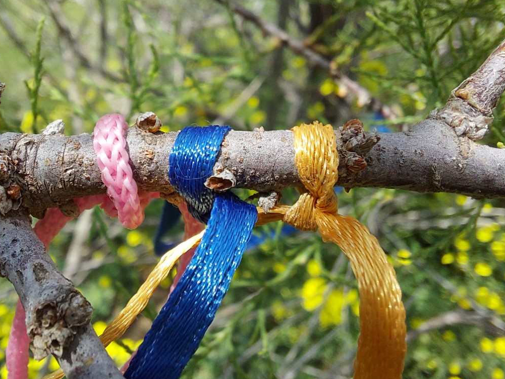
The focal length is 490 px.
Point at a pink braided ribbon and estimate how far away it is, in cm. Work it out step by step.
Location: (118, 170)
Opposite edges: (103, 116), (135, 227)
Span in pixels = sqrt((135 - 103)**2 + (227 - 116)**2) = 116 px
Actual span ~ 2.0 cm
Distance = focal length * actual span / span in pixels = 490 * 2.0 / 116 = 8.4 cm
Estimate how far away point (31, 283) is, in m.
0.075
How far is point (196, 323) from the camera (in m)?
0.077
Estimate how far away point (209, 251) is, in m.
0.081
